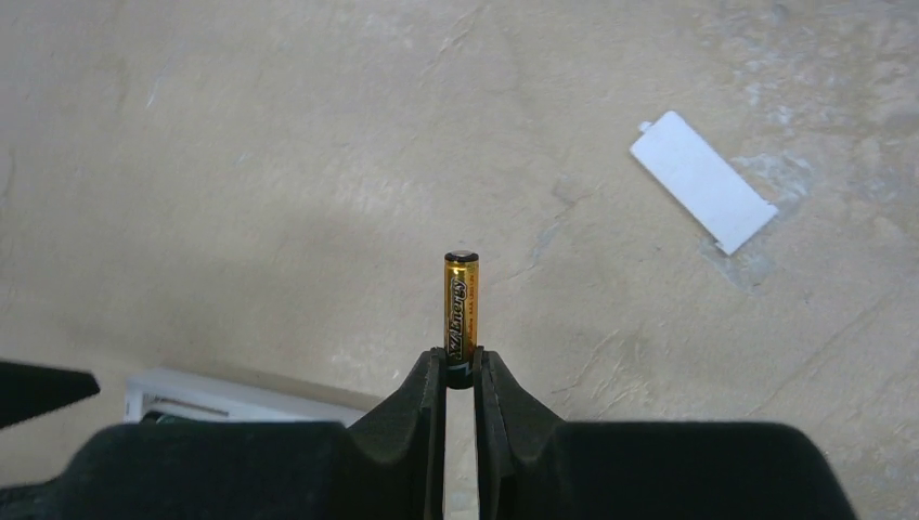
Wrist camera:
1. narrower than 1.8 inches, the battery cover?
yes
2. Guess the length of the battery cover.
2.5 inches
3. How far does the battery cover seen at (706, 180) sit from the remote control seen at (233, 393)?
9.2 inches
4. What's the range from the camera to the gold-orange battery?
5.5 inches
